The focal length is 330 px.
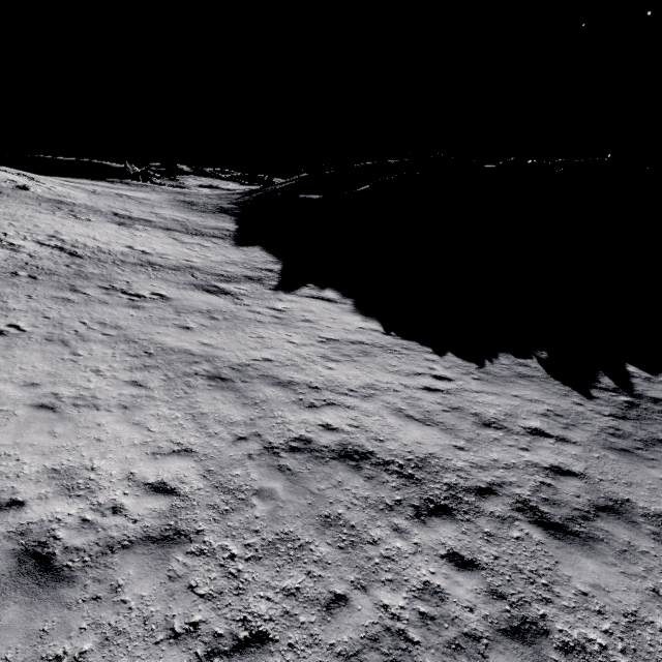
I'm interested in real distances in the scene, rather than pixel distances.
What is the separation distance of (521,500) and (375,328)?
9.74 meters

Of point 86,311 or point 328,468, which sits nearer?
point 328,468

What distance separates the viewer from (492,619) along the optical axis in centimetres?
514

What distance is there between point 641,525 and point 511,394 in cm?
480

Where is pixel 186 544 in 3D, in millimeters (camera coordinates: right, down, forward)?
(-2488, 3683, 5707)

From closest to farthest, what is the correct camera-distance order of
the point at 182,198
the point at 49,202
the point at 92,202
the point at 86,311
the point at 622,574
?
the point at 622,574 < the point at 86,311 < the point at 49,202 < the point at 92,202 < the point at 182,198

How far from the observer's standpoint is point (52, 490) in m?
6.19

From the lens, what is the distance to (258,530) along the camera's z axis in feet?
20.1

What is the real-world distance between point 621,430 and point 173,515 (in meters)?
12.1

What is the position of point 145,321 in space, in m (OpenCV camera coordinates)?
(-7.63, -0.40, 13.60)

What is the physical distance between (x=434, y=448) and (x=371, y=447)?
1684mm

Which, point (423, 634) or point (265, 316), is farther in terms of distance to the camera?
point (265, 316)

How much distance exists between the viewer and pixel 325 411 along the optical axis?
9633mm

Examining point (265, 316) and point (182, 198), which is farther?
point (182, 198)

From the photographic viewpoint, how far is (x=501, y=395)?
11.2m

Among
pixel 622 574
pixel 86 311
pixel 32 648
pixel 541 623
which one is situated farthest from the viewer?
pixel 86 311

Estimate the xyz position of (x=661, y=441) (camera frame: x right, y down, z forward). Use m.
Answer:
(9.43, 3.14, 9.45)

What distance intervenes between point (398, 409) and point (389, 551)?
14.9 ft

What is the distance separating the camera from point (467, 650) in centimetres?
475

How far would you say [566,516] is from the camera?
23.0ft

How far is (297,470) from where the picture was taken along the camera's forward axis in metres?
7.50

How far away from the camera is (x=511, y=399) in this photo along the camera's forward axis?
11000mm

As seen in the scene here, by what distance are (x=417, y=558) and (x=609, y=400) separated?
969 centimetres
